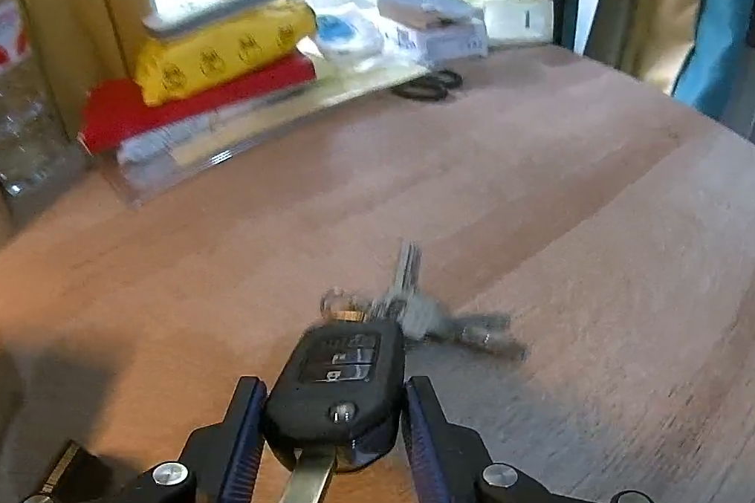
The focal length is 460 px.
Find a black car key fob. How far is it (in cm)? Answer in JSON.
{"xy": [337, 393], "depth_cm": 10.9}
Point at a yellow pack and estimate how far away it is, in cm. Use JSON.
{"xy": [180, 67], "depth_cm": 28.4}
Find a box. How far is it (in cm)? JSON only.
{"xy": [428, 47], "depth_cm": 35.1}
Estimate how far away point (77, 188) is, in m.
0.31
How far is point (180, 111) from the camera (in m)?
0.30
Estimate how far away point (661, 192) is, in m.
0.22
